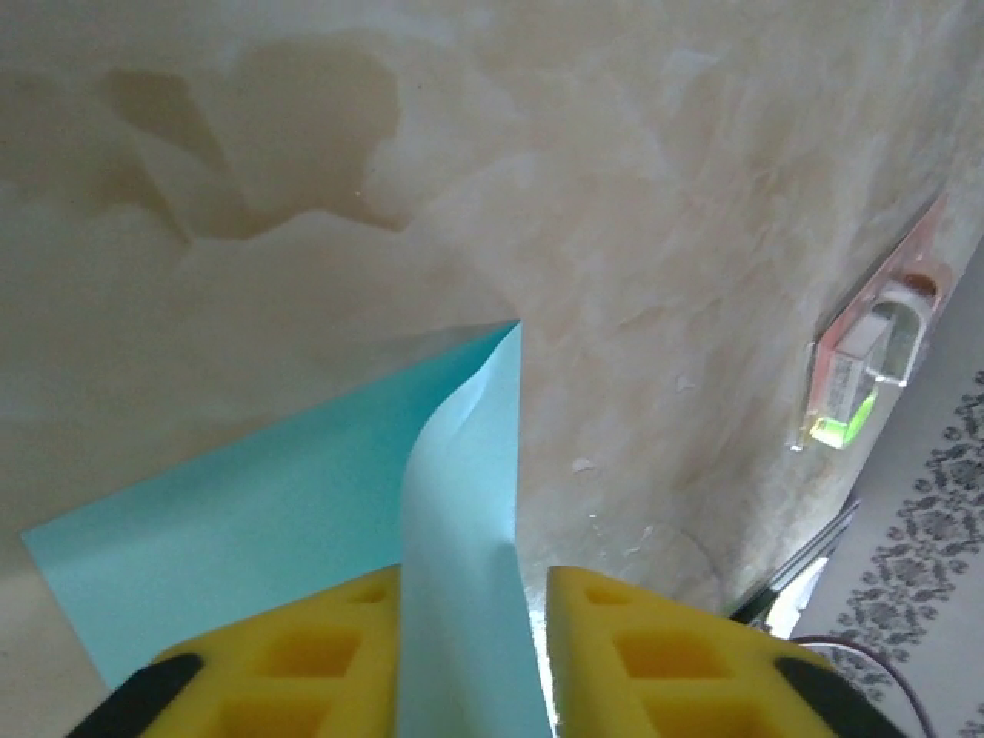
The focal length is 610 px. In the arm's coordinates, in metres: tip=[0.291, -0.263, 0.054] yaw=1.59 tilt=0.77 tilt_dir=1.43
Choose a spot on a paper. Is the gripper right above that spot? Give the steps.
Paper: pixel (271, 518)
Where the gripper would land: (351, 475)
Error right in the image ≈ -0.016 m
Error up in the image ≈ -0.001 m
Image right, in the arm's axes = (cos(yaw), sin(yaw)) = (cos(1.59), sin(1.59)) = (-0.019, 1.000)
Image up, in the arm's axes = (-sin(yaw), cos(yaw)) = (-1.000, -0.019)
Move = error right · image right + error up · image up = -0.016 · (-0.019, 1.000) + (-0.001) · (-1.000, -0.019) = (0.001, -0.016) m
Target = tip + move = (0.291, -0.263) + (0.001, -0.016) = (0.292, -0.279) m
Distance to move = √(0.001² + (-0.016)²) = 0.016 m
Lined up (within 0.02 m)? 0.016 < 0.02, so yes
